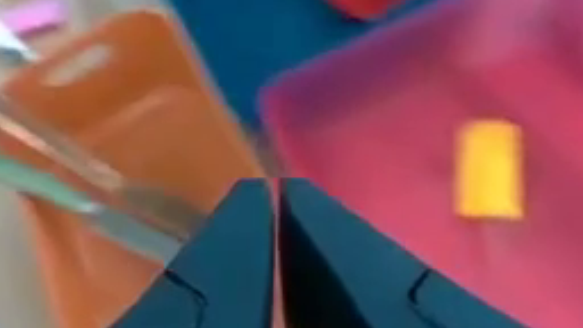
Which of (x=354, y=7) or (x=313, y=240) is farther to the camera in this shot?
(x=354, y=7)

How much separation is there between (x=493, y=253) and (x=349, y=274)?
0.367 m

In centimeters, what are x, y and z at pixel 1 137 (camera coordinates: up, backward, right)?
(1.6, -45.6, -18.5)

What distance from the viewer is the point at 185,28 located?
21.46 inches

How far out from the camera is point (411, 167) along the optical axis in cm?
46.0

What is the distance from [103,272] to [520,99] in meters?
0.280

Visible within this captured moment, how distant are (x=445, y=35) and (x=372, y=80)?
51 mm

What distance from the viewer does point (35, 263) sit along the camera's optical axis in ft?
1.615

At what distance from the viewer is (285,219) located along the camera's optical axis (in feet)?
0.320

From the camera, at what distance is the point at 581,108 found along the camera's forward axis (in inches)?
17.74

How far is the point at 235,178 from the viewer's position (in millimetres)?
477

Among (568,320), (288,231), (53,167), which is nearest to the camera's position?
(288,231)

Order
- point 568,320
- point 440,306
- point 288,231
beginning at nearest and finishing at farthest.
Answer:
point 440,306, point 288,231, point 568,320

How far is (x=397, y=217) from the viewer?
449 millimetres

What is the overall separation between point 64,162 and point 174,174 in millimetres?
75

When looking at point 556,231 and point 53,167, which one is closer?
point 556,231

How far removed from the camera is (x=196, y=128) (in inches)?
19.57

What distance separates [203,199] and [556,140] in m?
0.215

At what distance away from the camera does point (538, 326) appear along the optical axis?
1.341 ft

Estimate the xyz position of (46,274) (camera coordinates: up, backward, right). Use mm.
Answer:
(-64, -430, -144)

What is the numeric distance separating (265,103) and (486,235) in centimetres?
14.4

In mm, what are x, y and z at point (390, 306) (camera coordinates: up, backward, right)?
(-13, -72, 9)
